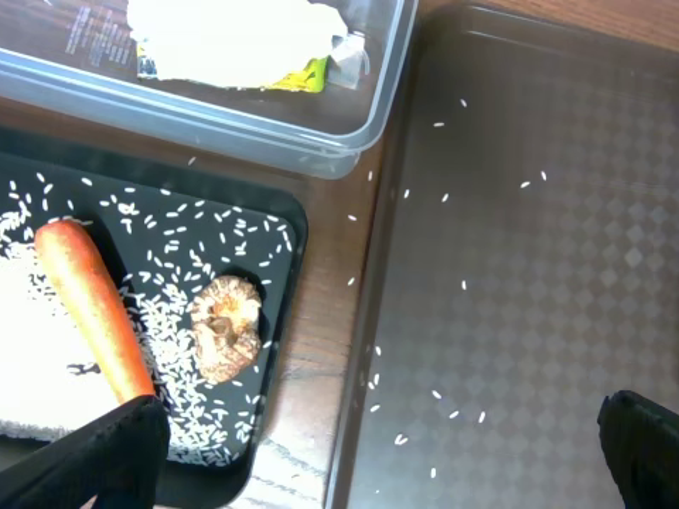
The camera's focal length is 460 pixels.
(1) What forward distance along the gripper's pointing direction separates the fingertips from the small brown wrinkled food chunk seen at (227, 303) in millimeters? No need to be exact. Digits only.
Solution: 169
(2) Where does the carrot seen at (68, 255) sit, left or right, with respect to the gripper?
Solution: left
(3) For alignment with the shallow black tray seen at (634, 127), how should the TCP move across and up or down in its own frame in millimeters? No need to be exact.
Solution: right by 189, up by 6
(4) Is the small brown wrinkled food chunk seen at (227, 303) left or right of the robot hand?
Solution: left
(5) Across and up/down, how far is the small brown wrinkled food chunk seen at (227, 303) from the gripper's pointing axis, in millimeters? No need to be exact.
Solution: left by 97, down by 79
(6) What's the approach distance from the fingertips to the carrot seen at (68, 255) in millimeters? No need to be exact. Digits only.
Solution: 167
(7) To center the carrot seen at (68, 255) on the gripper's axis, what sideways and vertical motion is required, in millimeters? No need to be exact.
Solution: left by 185, down by 45
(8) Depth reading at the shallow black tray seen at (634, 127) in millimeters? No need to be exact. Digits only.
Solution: 347
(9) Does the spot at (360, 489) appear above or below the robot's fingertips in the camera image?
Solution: below
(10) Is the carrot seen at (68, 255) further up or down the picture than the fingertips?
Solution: up
